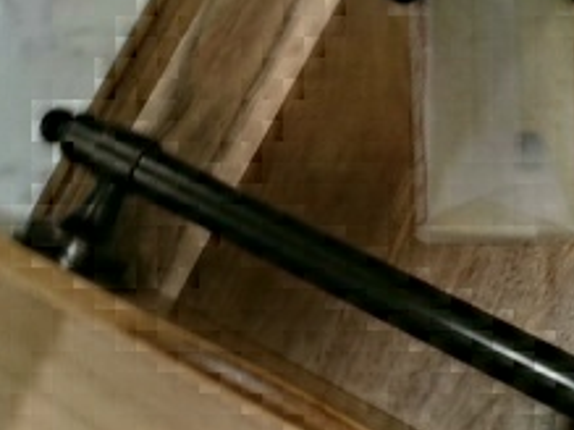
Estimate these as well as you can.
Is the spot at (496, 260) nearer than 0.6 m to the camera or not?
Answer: Yes.
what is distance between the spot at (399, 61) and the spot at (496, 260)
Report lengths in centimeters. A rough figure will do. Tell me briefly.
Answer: The straight-line distance between the spot at (399, 61) and the spot at (496, 260) is 11 cm.
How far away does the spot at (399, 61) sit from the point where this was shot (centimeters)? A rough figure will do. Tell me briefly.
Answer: The z-distance from the camera to the spot at (399, 61) is 40 cm.
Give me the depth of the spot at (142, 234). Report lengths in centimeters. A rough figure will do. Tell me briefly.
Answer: The spot at (142, 234) is at a depth of 41 cm.
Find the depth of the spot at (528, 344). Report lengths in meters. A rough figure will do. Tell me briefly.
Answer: Seen from the camera, the spot at (528, 344) lies at a depth of 0.30 m.
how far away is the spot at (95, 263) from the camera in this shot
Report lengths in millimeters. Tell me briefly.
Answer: The camera sees the spot at (95, 263) at a depth of 328 mm.
